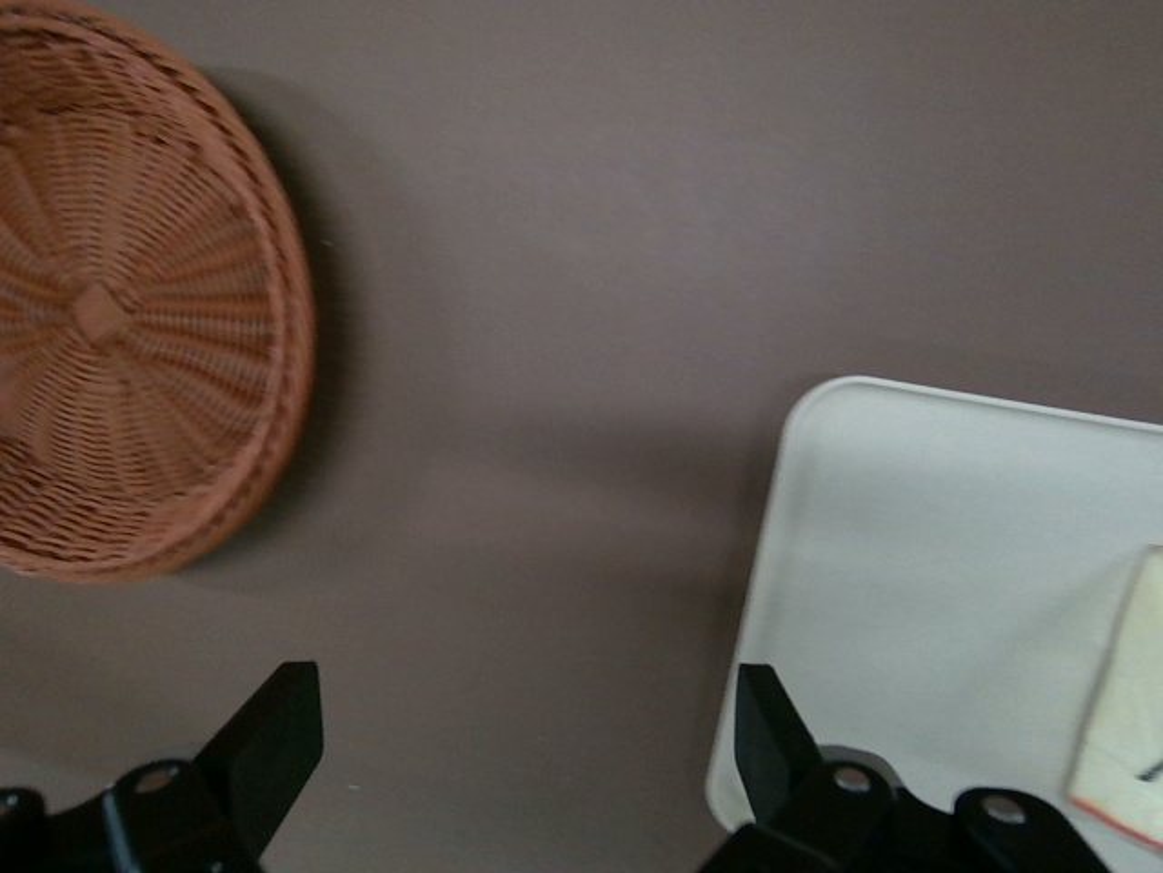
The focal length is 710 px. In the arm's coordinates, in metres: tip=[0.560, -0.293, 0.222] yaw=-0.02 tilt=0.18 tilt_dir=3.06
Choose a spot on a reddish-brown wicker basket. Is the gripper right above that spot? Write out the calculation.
Reddish-brown wicker basket: at (129, 308)
Where the gripper would land: (634, 480)
Offset right in the picture ≈ -0.283 m
Offset up in the picture ≈ 0.095 m
Picture right, in the arm's axes = (cos(yaw), sin(yaw)) = (cos(-0.02), sin(-0.02)) = (1.000, -0.020)
Picture up, in the arm's axes = (-sin(yaw), cos(yaw)) = (0.020, 1.000)
Move = offset right · picture right + offset up · picture up = -0.283 · (1.000, -0.020) + 0.095 · (0.020, 1.000) = (-0.281, 0.101) m
Goal = tip + move = (0.560, -0.293) + (-0.281, 0.101) = (0.279, -0.192) m
Length of the move = √((-0.281)² + 0.101²) = 0.299 m
Lined up (within 0.02 m)? 0.299 ≥ 0.02, so no
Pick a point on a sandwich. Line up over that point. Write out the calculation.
Sandwich: at (1125, 746)
Where the gripper would land: (634, 480)
Offset right in the picture ≈ 0.250 m
Offset up in the picture ≈ -0.131 m
Picture right, in the arm's axes = (cos(yaw), sin(yaw)) = (cos(-0.02), sin(-0.02)) = (1.000, -0.020)
Picture up, in the arm's axes = (-sin(yaw), cos(yaw)) = (0.020, 1.000)
Move = offset right · picture right + offset up · picture up = 0.250 · (1.000, -0.020) + (-0.131) · (0.020, 1.000) = (0.247, -0.136) m
Goal = tip + move = (0.560, -0.293) + (0.247, -0.136) = (0.807, -0.429) m
Length of the move = √(0.247² + (-0.136)²) = 0.282 m
Lined up already (within 0.02 m)? 0.282 ≥ 0.02, so no
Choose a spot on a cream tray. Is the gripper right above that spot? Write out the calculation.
Cream tray: at (909, 544)
Where the gripper would land: (634, 480)
Offset right in the picture ≈ 0.141 m
Offset up in the picture ≈ -0.029 m
Picture right, in the arm's axes = (cos(yaw), sin(yaw)) = (cos(-0.02), sin(-0.02)) = (1.000, -0.020)
Picture up, in the arm's axes = (-sin(yaw), cos(yaw)) = (0.020, 1.000)
Move = offset right · picture right + offset up · picture up = 0.141 · (1.000, -0.020) + (-0.029) · (0.020, 1.000) = (0.140, -0.032) m
Goal = tip + move = (0.560, -0.293) + (0.140, -0.032) = (0.700, -0.325) m
Length of the move = √(0.140² + (-0.032)²) = 0.144 m
Lined up (within 0.02 m)? 0.144 ≥ 0.02, so no
